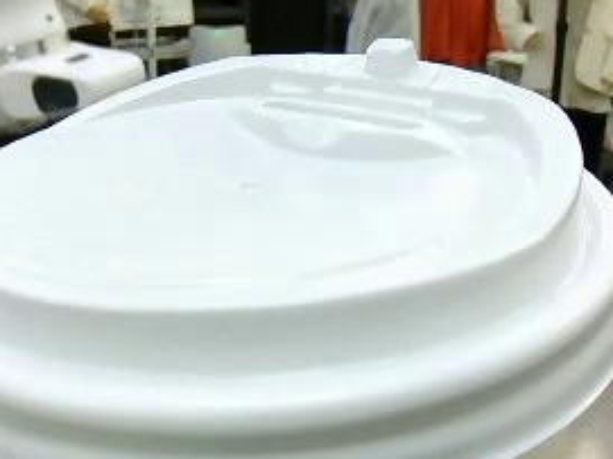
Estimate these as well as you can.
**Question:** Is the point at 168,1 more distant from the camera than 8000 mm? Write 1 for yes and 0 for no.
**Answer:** 0

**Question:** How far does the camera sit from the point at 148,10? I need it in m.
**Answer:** 4.846 m

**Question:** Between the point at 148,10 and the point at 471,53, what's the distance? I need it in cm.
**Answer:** 195.0 cm

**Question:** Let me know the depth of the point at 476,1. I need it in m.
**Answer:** 4.660 m

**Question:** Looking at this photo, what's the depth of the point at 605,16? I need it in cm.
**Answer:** 294.4 cm

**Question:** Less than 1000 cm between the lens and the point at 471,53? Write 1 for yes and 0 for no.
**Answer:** 1

